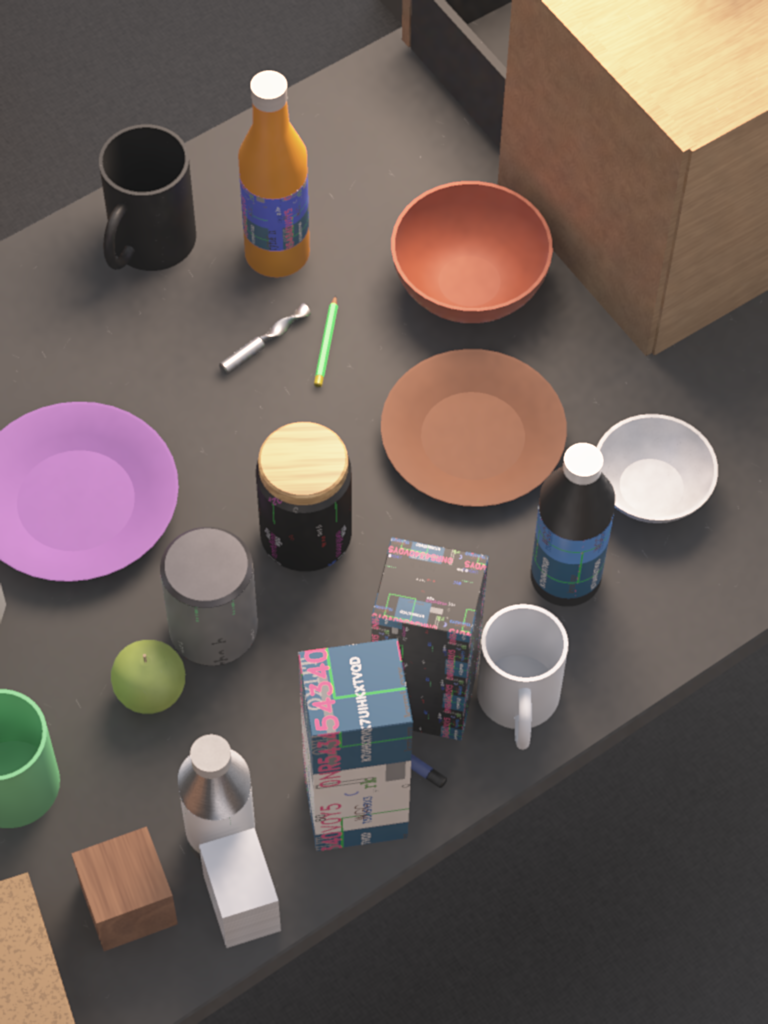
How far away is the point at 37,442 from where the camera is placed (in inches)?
81.31

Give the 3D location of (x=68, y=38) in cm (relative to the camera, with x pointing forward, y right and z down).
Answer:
(343.9, -45.7, -68.6)

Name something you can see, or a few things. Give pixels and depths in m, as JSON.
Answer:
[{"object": "box", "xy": [356, 743], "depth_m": 1.723}, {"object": "jar", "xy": [304, 497], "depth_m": 1.909}]

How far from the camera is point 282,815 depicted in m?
1.901

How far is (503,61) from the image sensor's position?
228.2 cm

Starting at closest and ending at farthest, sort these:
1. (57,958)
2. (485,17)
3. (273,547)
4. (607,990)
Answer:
(57,958)
(273,547)
(485,17)
(607,990)

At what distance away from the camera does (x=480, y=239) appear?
7.158 feet

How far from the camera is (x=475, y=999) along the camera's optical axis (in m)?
2.713

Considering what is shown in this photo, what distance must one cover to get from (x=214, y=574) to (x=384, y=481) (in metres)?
0.233

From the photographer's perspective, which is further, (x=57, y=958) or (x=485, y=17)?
(x=485, y=17)

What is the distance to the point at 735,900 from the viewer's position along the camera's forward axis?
9.109 ft

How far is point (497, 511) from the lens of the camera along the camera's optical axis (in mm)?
2046

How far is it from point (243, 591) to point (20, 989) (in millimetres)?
353

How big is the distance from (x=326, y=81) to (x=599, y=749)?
73.6 centimetres

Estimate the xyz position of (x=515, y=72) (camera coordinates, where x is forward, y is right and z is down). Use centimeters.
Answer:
(207.1, 11.5, -38.3)

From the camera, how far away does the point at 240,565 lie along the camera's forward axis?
1891mm

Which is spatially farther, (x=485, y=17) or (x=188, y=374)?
(x=485, y=17)

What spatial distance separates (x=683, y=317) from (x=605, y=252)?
0.091 meters
